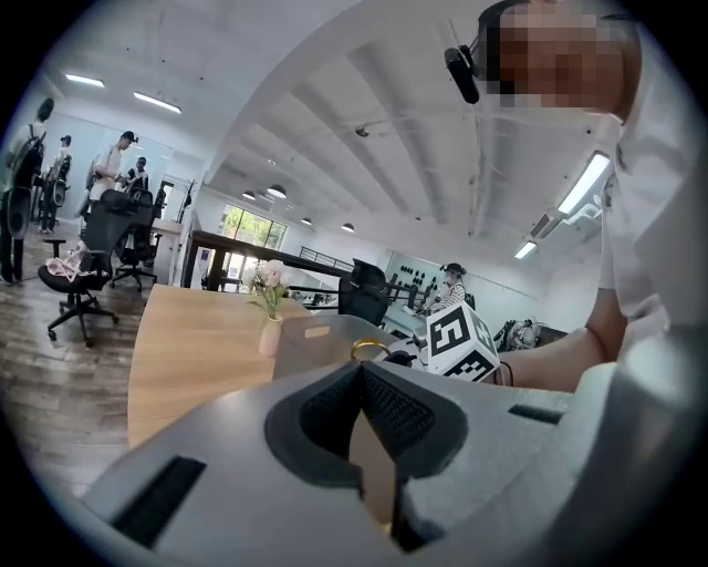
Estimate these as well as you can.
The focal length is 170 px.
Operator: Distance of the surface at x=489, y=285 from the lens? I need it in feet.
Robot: 14.5
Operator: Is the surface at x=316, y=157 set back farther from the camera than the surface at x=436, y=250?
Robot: Nope
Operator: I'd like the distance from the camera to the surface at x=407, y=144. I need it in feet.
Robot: 8.3
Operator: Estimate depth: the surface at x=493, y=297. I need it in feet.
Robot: 14.2
